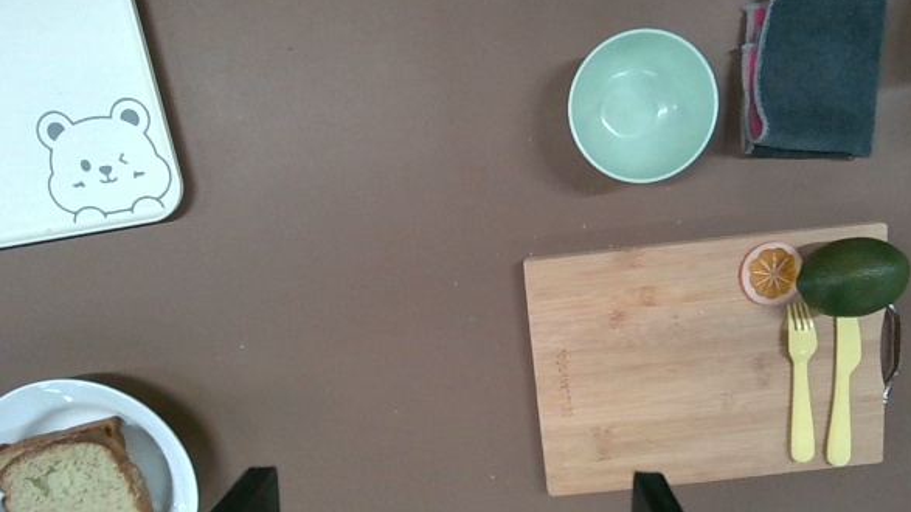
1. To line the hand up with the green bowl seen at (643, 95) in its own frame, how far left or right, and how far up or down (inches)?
Right 5.4in / up 6.5in
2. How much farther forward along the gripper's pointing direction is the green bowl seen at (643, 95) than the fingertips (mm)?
371mm
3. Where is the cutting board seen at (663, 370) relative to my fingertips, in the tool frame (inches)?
Right 6.6in / down 3.2in / forward 15.4in
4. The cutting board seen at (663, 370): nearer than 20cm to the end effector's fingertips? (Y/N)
N
